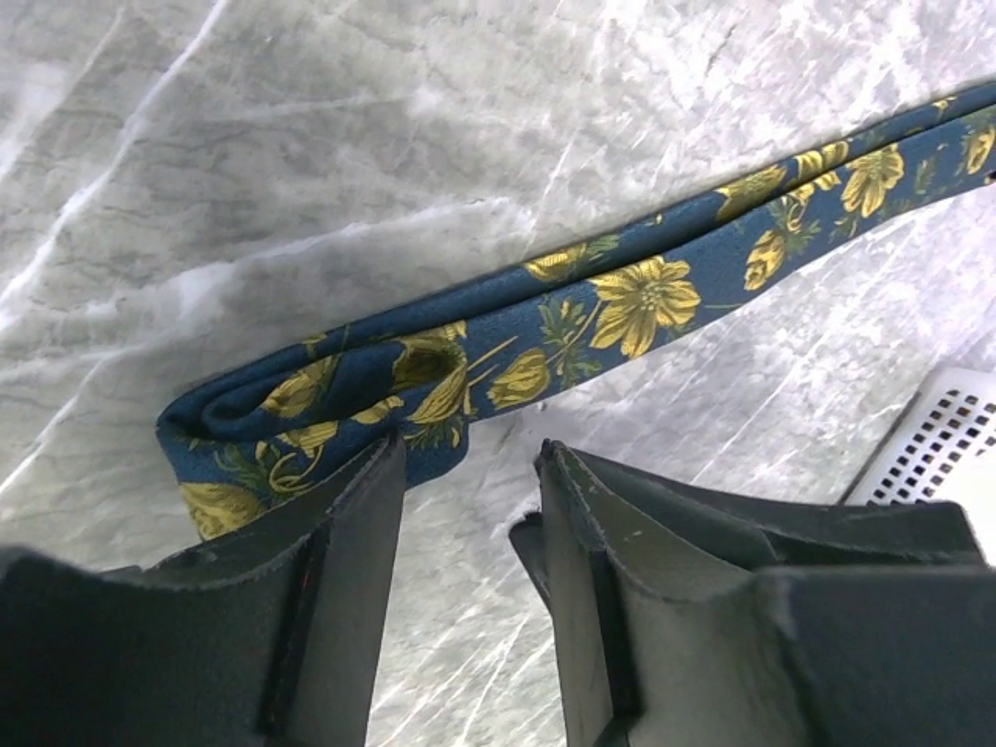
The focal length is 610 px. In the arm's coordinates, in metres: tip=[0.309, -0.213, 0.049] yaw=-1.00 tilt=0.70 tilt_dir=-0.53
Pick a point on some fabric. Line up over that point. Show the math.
Fabric: at (483, 349)
Where the gripper would land: (432, 413)
Error right in the image ≈ 0.021 m
Error up in the image ≈ 0.010 m
Image right, in the arm's axes = (cos(yaw), sin(yaw)) = (cos(-1.00), sin(-1.00)) = (0.540, -0.841)
Image up, in the arm's axes = (-sin(yaw), cos(yaw)) = (0.841, 0.540)
Move = error right * image right + error up * image up = 0.021 * (0.540, -0.841) + 0.010 * (0.841, 0.540) = (0.020, -0.012) m
Target = tip + move = (0.309, -0.213) + (0.020, -0.012) = (0.329, -0.225) m
Distance to move = sqrt(0.020^2 + (-0.012)^2) = 0.023 m
Already lined up (within 0.02 m)? 0.023 >= 0.02, so no
